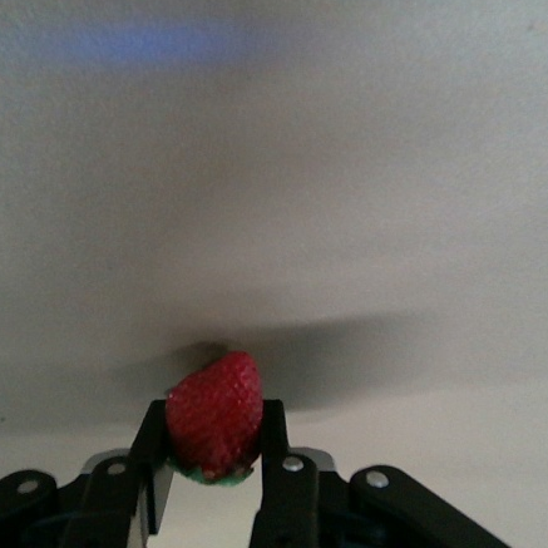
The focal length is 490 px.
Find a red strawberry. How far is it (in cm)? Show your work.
Pixel: (213, 409)
Endpoints: (205, 367), (230, 475)
Size in the image = sqrt((230 - 205)^2 + (475 - 367)^2) = 111 px
True size: about 2.9 cm
Distance = focal length * true size / size in the image = 490 * 2.9 / 111 = 12.8 cm
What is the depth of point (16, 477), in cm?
10.9
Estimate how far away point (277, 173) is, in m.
0.11
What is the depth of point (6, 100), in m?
0.10
